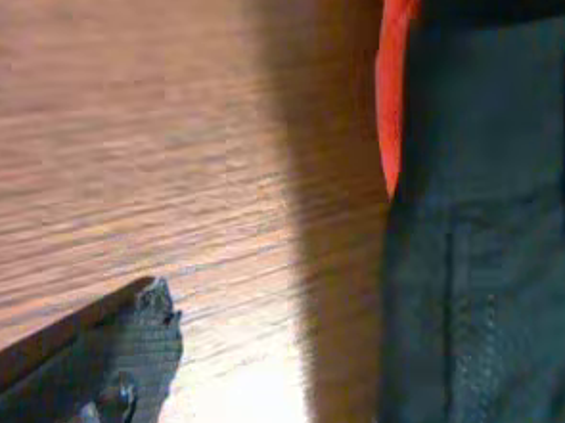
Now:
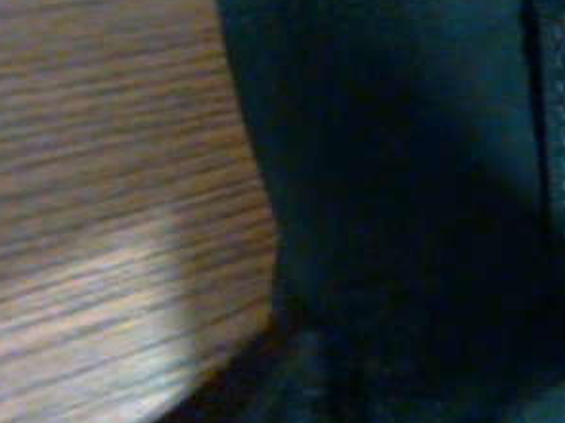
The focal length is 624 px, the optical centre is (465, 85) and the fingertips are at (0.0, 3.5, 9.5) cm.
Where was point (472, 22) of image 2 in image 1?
[536, 58]
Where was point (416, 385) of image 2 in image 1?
[492, 260]
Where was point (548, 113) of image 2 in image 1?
out of view
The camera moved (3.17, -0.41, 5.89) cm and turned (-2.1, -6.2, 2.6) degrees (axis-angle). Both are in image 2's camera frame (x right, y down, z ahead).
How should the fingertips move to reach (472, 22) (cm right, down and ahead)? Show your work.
Same point in image 1: (536, 58)
Lens distortion: small
Without the rotation = (536, 58) rotated by (2.1, 6.2, -2.6) degrees = (604, 29)
Parallax in x = 604 − 472 = 132 px
Pixels from centre = 604 − 465 = 139 px
Depth = (focal length × move right − pixels from centre × move ahead) / parallax = (624 × 3.17 − 139 × 5.89) / 132 = (1978.08 − 818.71) / 132 = 1159.37 / 132 = 8.8 cm
Right of the camera = (x − centre x) × depth / focal length = (472 − 465) × 8.8 / 624 = 0.1 cm
Down from the camera = (y − centre y) × depth / focal length = (22 − 85) × 8.8 / 624 = -0.9 cm
Offset = (right, down, depth) − fingertips = (0.1, -0.9, 8.8) − (0.0, 3.5, 9.5) = (0.1, -4.4, -0.7) cm
Would closing now pinch that exact spot? no
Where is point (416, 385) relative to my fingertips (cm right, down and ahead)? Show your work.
Same point in image 1: (492, 260)
Lens distortion: small
Without the rotation = (492, 260) rotated by (2.1, 6.2, -2.6) degrees = (567, 234)
Parallax in x = 567 − 416 = 151 px
Pixels from centre = 567 − 465 = 102 px
Depth = (focal length × move right − pixels from centre × move ahead) / parallax = (624 × 3.17 − 102 × 5.89) / 151 = (1978.08 − 600.78) / 151 = 1377.3 / 151 = 9.1 cm
Right of the camera = (x − centre x) × depth / focal length = (416 − 465) × 9.1 / 624 = -0.7 cm
Down from the camera = (y − centre y) × depth / focal length = (385 − 85) × 9.1 / 624 = 4.4 cm
Offset = (right, down, depth) − fingertips = (-0.7, 4.4, 9.1) − (0.0, 3.5, 9.5) = (-0.7, 0.9, -0.4) cm
Would closing now pinch that exact spot? yes
